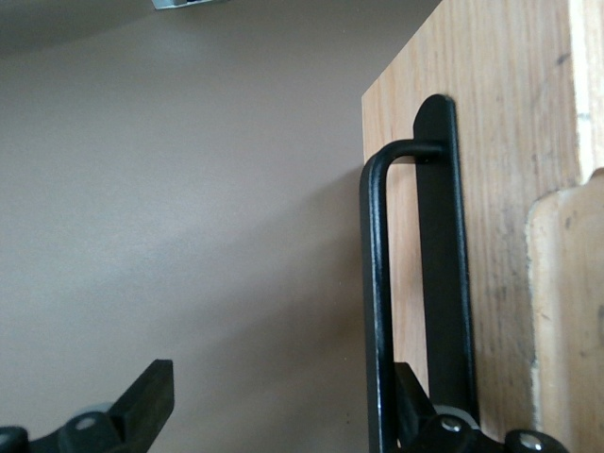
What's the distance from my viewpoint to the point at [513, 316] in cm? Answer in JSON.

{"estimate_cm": 11.6}

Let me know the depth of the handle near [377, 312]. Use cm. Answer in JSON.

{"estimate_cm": 13.6}

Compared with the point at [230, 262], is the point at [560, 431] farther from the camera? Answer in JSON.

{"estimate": false}

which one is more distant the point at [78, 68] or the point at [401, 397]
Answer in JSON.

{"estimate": "point at [78, 68]"}

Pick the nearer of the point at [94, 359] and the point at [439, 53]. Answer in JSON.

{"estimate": "point at [439, 53]"}

